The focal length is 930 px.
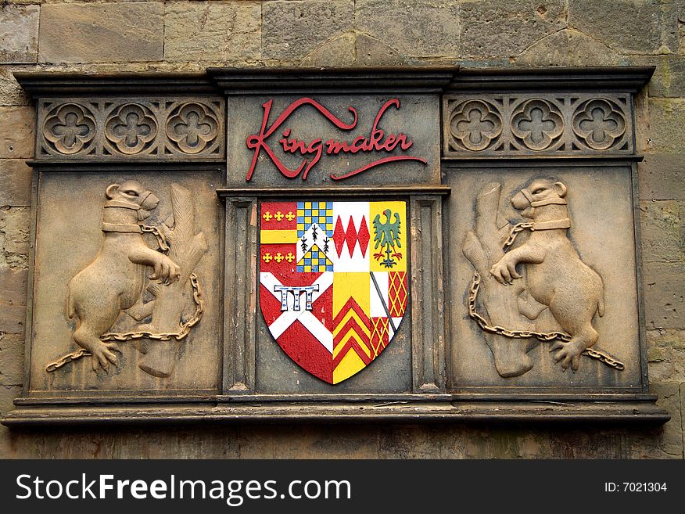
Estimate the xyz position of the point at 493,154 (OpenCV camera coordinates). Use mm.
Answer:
(1154, -785, 7093)

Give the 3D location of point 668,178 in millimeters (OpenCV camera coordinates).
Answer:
(2492, -598, 7076)

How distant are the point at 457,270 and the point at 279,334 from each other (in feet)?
4.67

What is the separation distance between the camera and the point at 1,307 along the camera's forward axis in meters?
7.04

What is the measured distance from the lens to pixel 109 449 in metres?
6.80

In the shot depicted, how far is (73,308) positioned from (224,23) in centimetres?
253

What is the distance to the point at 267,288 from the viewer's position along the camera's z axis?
6.86 metres

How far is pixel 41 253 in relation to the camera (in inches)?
277

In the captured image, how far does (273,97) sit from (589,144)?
8.06 feet

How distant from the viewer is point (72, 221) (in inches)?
279

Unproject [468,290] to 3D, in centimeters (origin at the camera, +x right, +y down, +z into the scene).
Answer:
(95, 25, 694)

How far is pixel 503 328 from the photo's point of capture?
6866mm

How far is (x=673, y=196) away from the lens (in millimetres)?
7053

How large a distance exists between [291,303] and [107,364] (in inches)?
56.7

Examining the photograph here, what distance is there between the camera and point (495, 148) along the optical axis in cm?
711

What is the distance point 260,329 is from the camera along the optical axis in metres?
6.82

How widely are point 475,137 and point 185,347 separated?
2731mm

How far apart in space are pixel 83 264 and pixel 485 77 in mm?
3390
